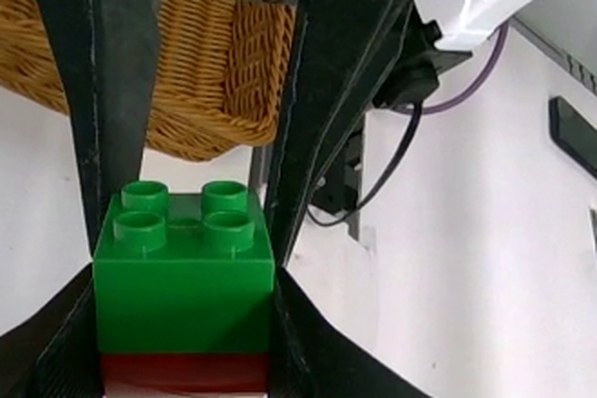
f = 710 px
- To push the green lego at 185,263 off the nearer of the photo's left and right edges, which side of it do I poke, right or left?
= right
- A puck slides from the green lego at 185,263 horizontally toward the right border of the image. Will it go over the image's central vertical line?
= yes
